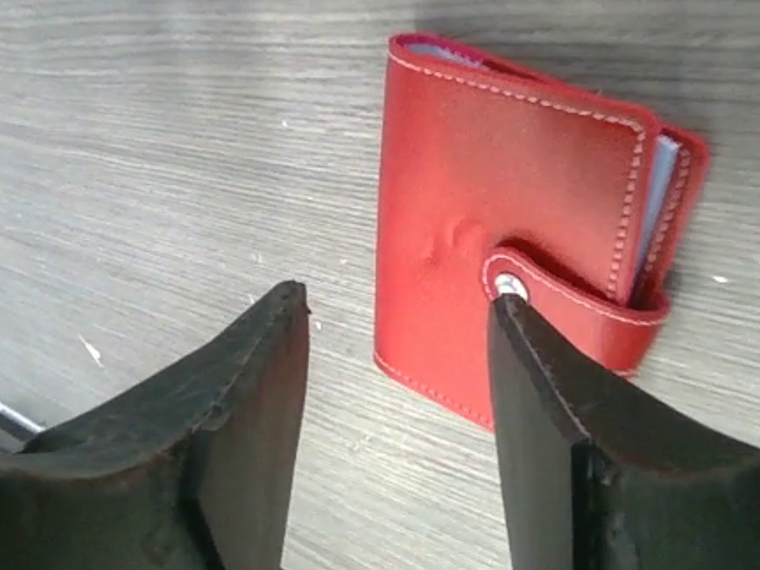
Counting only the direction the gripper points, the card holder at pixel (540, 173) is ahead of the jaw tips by 34 mm.
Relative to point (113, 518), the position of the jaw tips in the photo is higher.
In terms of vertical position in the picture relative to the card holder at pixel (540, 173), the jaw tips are further down.
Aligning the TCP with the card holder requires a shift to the right.
